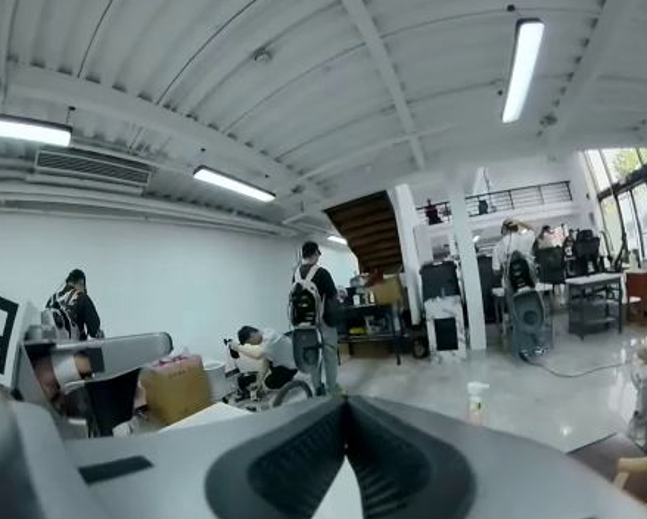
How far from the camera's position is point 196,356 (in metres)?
2.269

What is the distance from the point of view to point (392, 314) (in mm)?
2841

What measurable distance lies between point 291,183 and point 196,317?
240.1 cm

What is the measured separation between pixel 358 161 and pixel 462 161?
4.925 feet

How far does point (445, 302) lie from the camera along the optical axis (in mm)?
2438

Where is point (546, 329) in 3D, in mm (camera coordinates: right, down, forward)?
(2669, 788, 1827)

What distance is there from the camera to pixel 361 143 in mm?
2660

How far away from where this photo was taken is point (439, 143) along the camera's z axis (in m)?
2.672

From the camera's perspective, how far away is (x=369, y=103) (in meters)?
1.982

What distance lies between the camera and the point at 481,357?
2255mm

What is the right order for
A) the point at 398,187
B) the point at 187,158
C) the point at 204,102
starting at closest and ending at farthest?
the point at 204,102 < the point at 187,158 < the point at 398,187

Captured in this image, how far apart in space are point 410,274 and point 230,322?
3.132m

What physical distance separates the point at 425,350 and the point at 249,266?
3403 mm

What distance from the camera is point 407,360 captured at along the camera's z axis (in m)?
2.798

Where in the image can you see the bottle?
(478, 400)

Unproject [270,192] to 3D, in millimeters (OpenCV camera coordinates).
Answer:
(-716, -902, 2960)

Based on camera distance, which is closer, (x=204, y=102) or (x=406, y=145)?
(x=204, y=102)

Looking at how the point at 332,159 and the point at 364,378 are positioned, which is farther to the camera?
the point at 332,159
